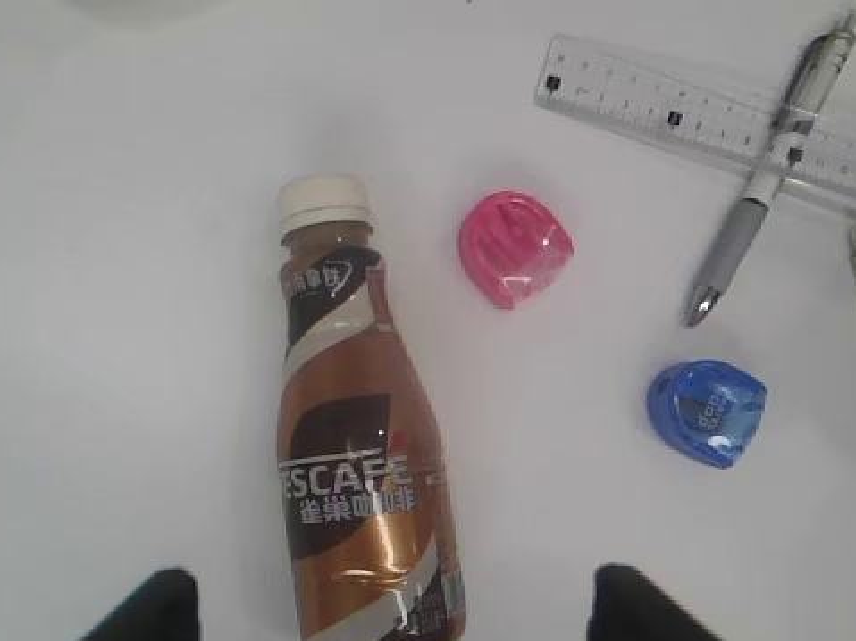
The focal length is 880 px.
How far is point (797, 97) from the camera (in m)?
0.36
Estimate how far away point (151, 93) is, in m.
0.33
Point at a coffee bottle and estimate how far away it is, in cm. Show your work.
Position in the image: (363, 484)
Opposite edges: (277, 433), (433, 411)
Size in the image = sqrt((433 - 277)**2 + (433 - 411)**2) = 158 px
Physical size ~ 5.3 cm
Depth = focal length * physical size / size in the image = 880 * 5.3 / 158 = 29.5 cm
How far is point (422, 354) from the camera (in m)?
0.34
